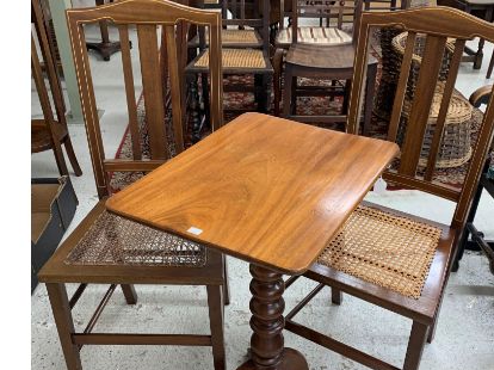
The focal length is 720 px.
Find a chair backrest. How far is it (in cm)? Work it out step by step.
Position in the image: (427, 88)
Edges: (430, 7), (454, 227)
Span in pixels = √((454 - 430)² + (227 - 7)²) = 221 px
True span ≈ 53.2 cm
Depth = focal length · true span / span in pixels = 720 · 53.2 / 221 = 173.3 cm
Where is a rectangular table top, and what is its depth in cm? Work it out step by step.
Position in the image: (259, 189)
Edges: (109, 208), (390, 160)
Span in pixels = √((390 - 109)² + (208 - 160)²) = 285 px
True span ≈ 58.1 cm
Depth = focal length · true span / span in pixels = 720 · 58.1 / 285 = 146.8 cm
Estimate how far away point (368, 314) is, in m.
2.138
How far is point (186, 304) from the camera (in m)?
2.164
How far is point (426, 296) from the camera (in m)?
1.591
